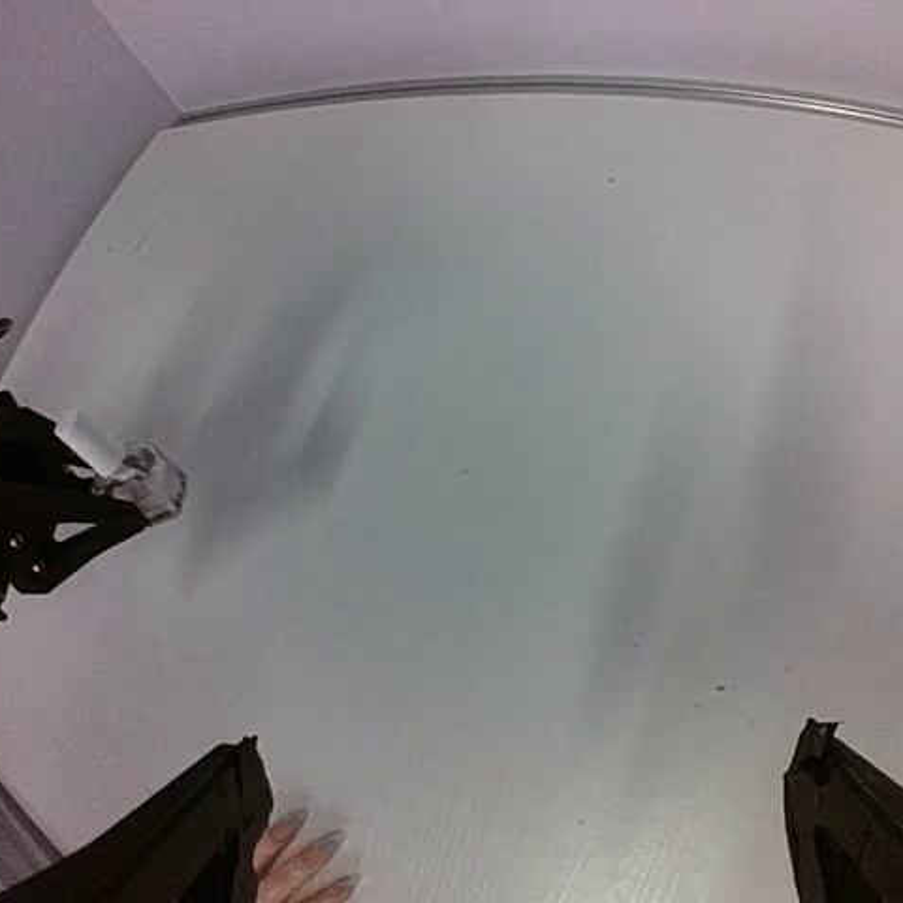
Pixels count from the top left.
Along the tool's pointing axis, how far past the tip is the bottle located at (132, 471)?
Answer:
5.8 in
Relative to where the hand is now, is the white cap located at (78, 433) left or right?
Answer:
Left
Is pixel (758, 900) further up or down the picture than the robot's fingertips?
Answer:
Down
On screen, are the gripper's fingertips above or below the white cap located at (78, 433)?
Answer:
Below
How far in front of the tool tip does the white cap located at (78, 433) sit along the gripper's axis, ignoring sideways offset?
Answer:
5.7 in
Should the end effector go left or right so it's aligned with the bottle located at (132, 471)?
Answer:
Left
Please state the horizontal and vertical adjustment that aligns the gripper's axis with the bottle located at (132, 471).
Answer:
Left: 6.6 in, then down: 0.9 in
